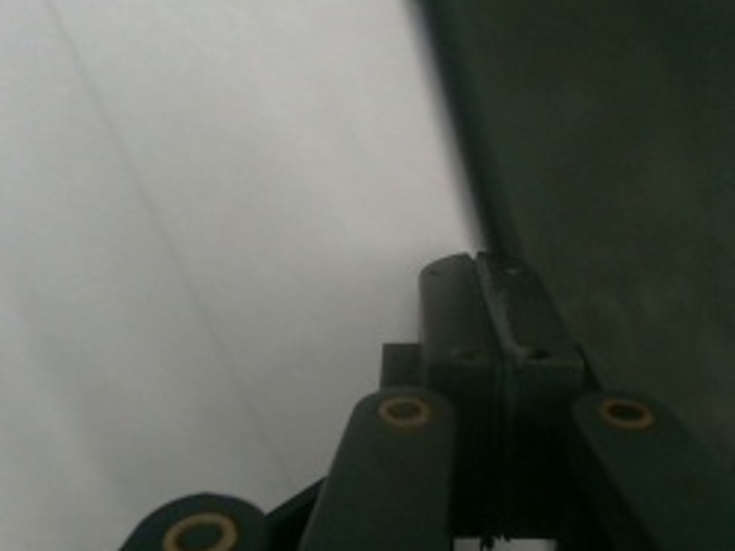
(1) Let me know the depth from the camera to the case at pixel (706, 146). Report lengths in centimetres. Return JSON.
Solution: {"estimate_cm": 9.7}
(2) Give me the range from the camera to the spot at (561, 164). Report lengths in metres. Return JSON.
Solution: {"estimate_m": 0.099}
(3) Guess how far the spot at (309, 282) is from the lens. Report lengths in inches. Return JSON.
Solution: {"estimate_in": 4.6}
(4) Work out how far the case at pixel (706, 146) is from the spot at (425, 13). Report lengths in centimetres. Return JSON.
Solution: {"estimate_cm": 5.7}
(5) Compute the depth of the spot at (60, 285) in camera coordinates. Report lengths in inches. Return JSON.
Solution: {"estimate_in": 5.0}
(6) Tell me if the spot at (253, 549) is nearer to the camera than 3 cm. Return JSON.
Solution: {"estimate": false}
